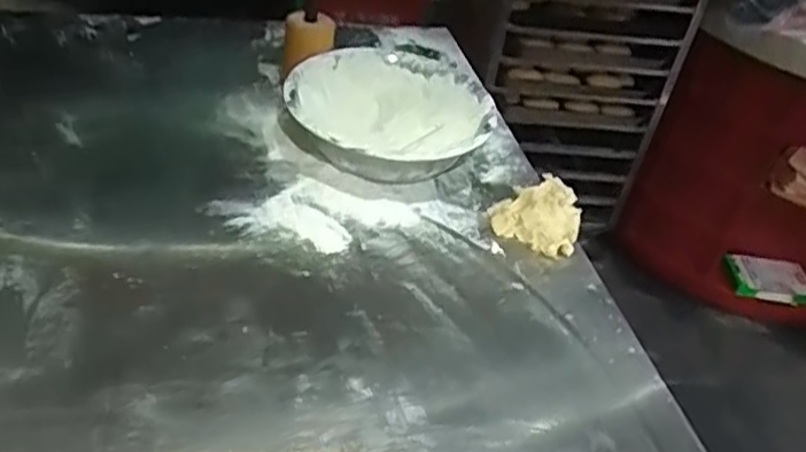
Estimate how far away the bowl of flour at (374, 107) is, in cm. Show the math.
Edge pixels: (281, 101), (491, 132)
True span ~ 29.8 cm
Span in the image = sqrt((491 - 281)**2 + (132 - 101)**2) = 212 px
Focal length ~ 740 px
Distance from the camera = focal length * true span / span in the image = 740 * 29.8 / 212 = 104.0 cm
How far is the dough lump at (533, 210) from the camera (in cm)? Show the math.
Edge pixels: (484, 213), (581, 213)
True span ~ 12.3 cm
Span in the image = 581 - 484 = 97 px
Distance from the camera = focal length * true span / span in the image = 740 * 12.3 / 97 = 93.8 cm
